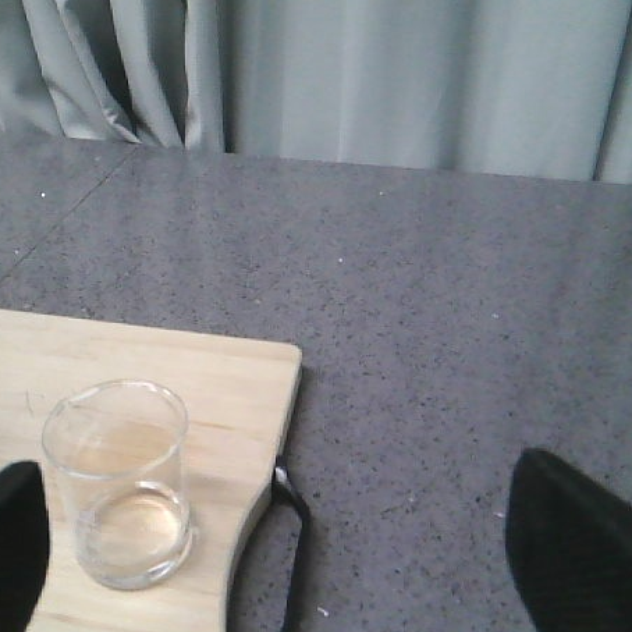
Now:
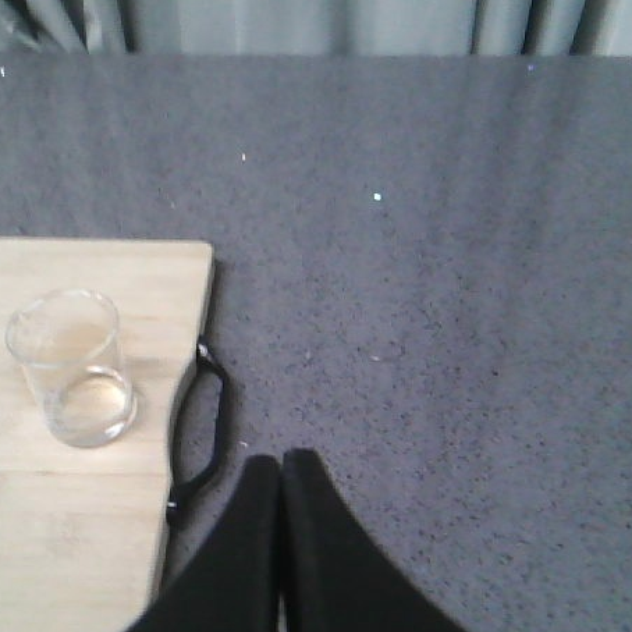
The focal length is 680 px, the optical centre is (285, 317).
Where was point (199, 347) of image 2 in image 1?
[277, 471]
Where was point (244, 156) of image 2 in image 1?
[341, 259]
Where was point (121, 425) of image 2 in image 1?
[169, 564]
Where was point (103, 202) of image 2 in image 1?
[181, 292]
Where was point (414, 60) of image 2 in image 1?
[529, 182]
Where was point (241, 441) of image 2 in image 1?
[320, 608]
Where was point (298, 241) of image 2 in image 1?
[400, 356]
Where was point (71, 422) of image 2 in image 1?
[107, 552]
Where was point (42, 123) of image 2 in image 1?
[129, 208]
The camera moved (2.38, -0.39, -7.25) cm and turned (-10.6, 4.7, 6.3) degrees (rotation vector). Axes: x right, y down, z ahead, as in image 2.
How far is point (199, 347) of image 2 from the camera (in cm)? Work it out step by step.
In image 1: (277, 471)
Lens distortion: small
Without the rotation = (277, 471) rotated by (10.6, -4.7, -6.3) degrees = (232, 346)
Disparity in x = 232 - 199 = 33 px
Pixels from centre = 232 - 285 = -53 px
Depth = (focal length * move right - pixels from centre * move ahead) / disparity = (680 * 2.38 - (-53) * (-7.25)) / 33 = (1618.4 - 384.25) / 33 = 1234.15 / 33 = 37.4 cm
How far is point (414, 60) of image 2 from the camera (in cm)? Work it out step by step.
In image 1: (529, 182)
Lens distortion: small
Without the rotation = (529, 182) rotated by (10.6, -4.7, -6.3) degrees = (456, 26)
Disparity in x = 456 - 414 = 42 px
Pixels from centre = 456 - 285 = 171 px
Depth = (focal length * move right - pixels from centre * move ahead) / disparity = (680 * 2.38 - 171 * (-7.25)) / 42 = (1618.4 - (-1239.75)) / 42 = 2858.15 / 42 = 68.1 cm
